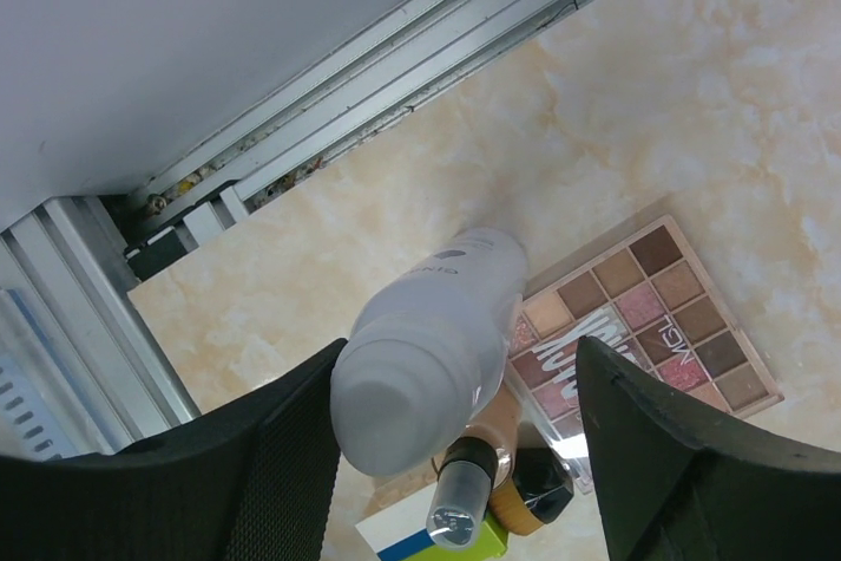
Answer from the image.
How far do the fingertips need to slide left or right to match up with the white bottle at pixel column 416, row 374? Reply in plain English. The left/right gap between the gripper fingers and the white bottle at pixel column 416, row 374 measures 0.010 m left.
